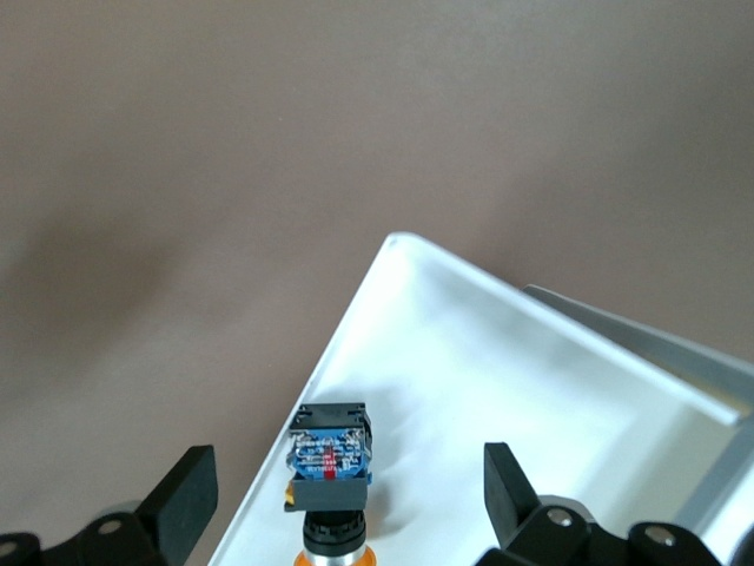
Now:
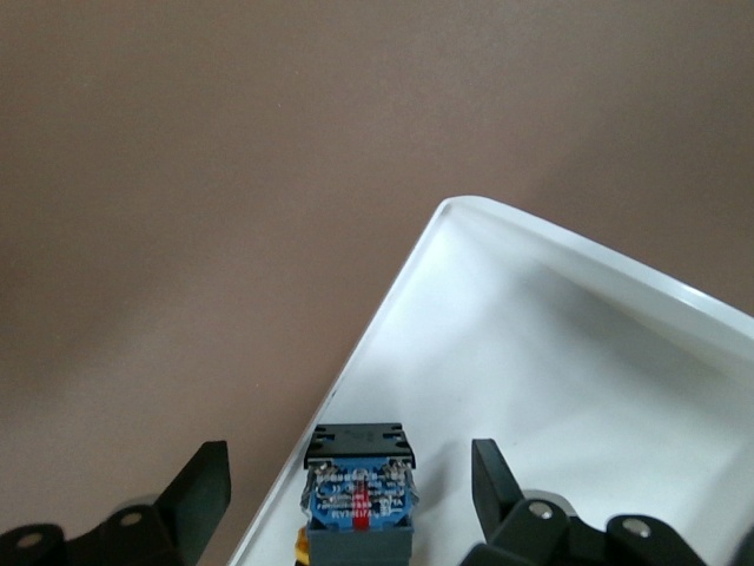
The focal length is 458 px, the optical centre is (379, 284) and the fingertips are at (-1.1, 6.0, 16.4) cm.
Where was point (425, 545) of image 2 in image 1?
[384, 492]
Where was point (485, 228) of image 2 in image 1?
[425, 258]
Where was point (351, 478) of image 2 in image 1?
[321, 443]
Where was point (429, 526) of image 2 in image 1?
[388, 480]
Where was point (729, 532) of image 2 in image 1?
[626, 485]
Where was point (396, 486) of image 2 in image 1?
[353, 449]
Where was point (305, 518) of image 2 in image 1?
[291, 471]
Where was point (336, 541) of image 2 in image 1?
[312, 488]
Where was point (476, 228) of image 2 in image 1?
[418, 257]
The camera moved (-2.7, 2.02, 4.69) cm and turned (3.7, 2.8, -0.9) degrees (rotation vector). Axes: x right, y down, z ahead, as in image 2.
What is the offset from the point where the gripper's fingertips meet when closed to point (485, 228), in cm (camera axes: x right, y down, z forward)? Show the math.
In image 1: (425, 258)
Lens distortion: small
Corrected for the turn = (425, 258) rotated by (-3.7, -2.8, 0.9) degrees = (403, 288)
Parallax in x = 403 − 485 = -82 px
Pixels from centre = 403 − 379 = 24 px
Depth = (focal length × move right − pixels from centre × move ahead) ÷ parallax = (458 × (-2.7) − 24 × 4.69) ÷ (-82) = (-1236.6 − 112.56) ÷ (-82) = -1349.16 ÷ (-82) = 16.5 cm
Right of the camera = (x − centre x) × depth ÷ focal length = (485 − 379) × 16.5 ÷ 458 = 3.8 cm
Down from the camera = (y − centre y) × depth ÷ focal length = (228 − 284) × 16.5 ÷ 458 = -2.0 cm
Offset = (right, down, depth) − fingertips = (3.8, -2.0, 16.5) − (-1.1, 6.0, 16.4) = (4.9, -8.0, 0.1) cm
Would closing now pinch that exact spot? no
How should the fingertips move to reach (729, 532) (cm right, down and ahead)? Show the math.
In image 1: (626, 485)
Lens distortion: small
Corrected for the turn = (626, 485) rotated by (-3.7, -2.8, 0.9) degrees = (602, 520)
Parallax in x = 602 − 729 = -127 px
Pixels from centre = 602 − 379 = 223 px
Depth = (focal length × move right − pixels from centre × move ahead) ÷ parallax = (458 × (-2.7) − 223 × 4.69) ÷ (-127) = (-1236.6 − 1045.87) ÷ (-127) = -2282.47 ÷ (-127) = 18.0 cm
Right of the camera ≈ 13.9 cm
Down from the camera ≈ 9.8 cm
Offset = (right, down, depth) − fingertips = (13.9, 9.8, 18.0) − (-1.1, 6.0, 16.4) = (15.0, 3.8, 1.6) cm
Would closing now pinch that exact spot? no
